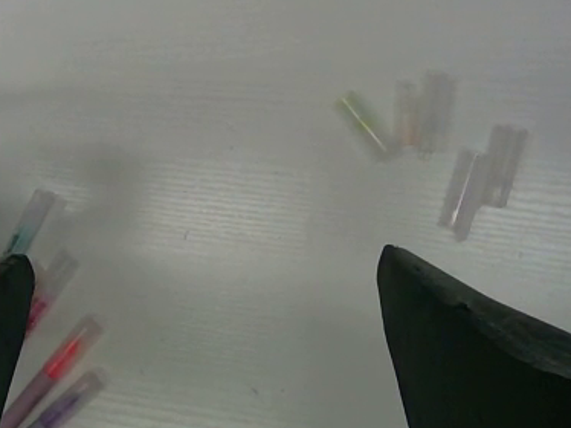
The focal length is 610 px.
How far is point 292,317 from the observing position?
0.321m

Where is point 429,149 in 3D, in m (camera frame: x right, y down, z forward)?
(0.073, -0.033, 0.316)

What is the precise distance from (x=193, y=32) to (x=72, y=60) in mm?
80

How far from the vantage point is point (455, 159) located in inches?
12.34

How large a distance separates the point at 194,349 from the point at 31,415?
0.108m

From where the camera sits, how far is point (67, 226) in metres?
0.350

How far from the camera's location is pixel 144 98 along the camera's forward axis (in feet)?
1.143

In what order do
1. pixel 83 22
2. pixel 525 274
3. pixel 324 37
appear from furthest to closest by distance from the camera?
pixel 83 22
pixel 324 37
pixel 525 274

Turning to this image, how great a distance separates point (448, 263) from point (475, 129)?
0.069 meters

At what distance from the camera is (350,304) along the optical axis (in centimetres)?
31.6

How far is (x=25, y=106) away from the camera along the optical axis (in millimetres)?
363

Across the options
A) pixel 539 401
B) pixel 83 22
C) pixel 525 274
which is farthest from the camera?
pixel 83 22

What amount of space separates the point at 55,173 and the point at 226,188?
0.109 meters

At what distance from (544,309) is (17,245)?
0.956ft

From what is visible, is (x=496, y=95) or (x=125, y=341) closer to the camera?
(x=496, y=95)

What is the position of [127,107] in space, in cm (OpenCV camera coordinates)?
(-9.4, -6.3, 35.0)

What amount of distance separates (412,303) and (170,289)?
229mm

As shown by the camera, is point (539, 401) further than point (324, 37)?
No

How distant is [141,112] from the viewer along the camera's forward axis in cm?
34.8

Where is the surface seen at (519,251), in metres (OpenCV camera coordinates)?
(0.112, 0.018, 0.304)

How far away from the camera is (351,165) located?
323 mm

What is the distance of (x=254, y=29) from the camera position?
340mm
